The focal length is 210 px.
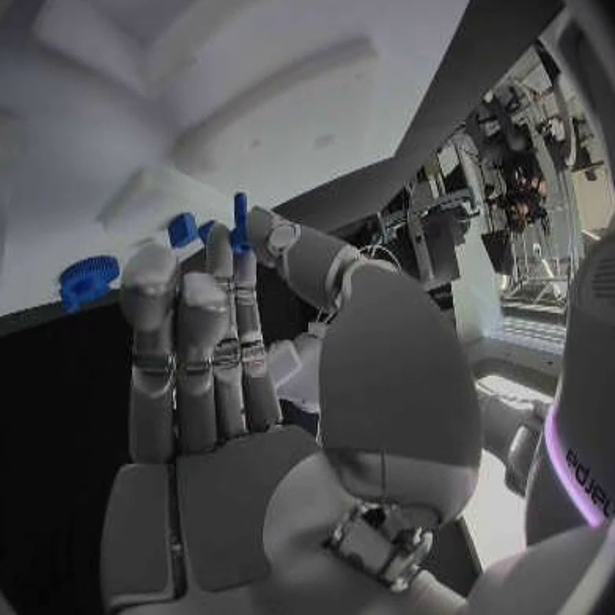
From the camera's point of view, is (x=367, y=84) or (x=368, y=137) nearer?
(x=367, y=84)

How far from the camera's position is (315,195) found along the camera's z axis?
0.27 m

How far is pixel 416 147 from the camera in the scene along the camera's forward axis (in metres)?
0.21

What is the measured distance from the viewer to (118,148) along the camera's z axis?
59 mm

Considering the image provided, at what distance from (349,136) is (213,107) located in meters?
0.10

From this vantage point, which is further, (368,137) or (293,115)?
(368,137)

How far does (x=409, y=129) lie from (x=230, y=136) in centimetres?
16.9

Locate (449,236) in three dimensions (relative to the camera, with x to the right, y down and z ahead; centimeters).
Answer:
(89.2, -34.7, 114.2)

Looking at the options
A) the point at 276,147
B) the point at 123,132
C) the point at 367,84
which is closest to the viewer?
the point at 123,132

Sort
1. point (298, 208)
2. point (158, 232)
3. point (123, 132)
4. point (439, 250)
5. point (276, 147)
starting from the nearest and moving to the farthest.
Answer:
point (123, 132) → point (276, 147) → point (158, 232) → point (298, 208) → point (439, 250)

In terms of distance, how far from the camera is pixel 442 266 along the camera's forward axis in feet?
3.85

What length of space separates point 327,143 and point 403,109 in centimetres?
6.2

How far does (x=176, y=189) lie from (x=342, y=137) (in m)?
0.12

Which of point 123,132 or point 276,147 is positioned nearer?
point 123,132

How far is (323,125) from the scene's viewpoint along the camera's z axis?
0.370 ft

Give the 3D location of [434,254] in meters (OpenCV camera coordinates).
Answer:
(0.792, -0.260, 1.172)

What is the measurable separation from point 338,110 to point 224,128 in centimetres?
6.7

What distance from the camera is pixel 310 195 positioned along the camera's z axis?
0.26 m

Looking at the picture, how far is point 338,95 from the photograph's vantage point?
9.0cm

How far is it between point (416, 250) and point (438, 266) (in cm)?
19.9

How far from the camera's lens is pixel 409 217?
1.12 metres

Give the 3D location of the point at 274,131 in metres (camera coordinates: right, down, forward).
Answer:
(-0.017, -0.078, 0.100)

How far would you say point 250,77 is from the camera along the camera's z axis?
0.217 feet
